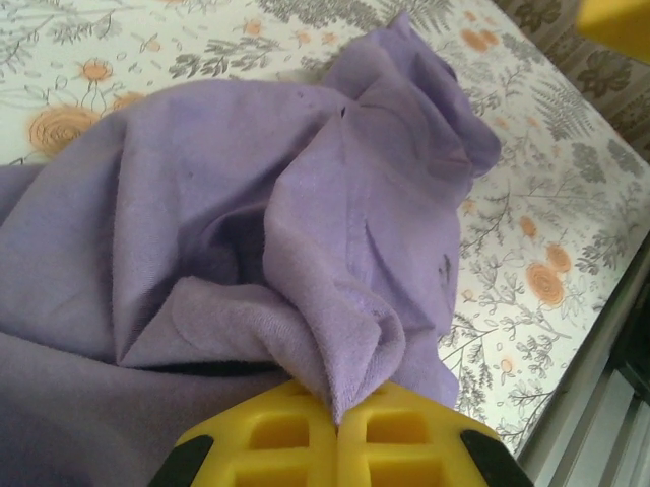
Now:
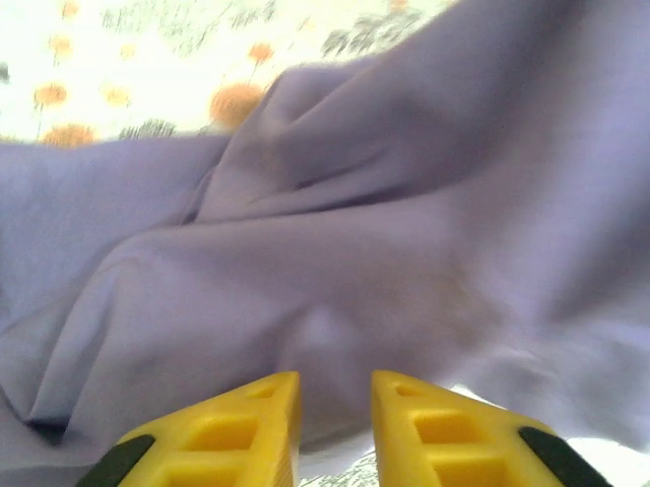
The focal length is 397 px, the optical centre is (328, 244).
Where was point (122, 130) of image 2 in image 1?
out of view
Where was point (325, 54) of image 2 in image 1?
[173, 77]
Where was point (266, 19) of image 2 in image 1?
[100, 36]
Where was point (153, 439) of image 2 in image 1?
on the gripper
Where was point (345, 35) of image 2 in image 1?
[196, 58]
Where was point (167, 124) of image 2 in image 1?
out of view
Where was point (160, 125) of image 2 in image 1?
out of view
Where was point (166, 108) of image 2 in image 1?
out of view
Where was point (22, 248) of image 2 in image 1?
out of view
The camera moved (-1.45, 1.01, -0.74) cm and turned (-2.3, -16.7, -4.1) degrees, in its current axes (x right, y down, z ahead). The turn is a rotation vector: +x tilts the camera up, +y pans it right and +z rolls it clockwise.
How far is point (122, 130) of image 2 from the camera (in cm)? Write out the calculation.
Match in image 1: out of view, so can't triangulate
Estimated depth: about 24.1 cm
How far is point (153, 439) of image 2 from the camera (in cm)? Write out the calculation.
Match in image 1: it moves with the camera, so can't triangulate
Estimated depth: about 6.4 cm
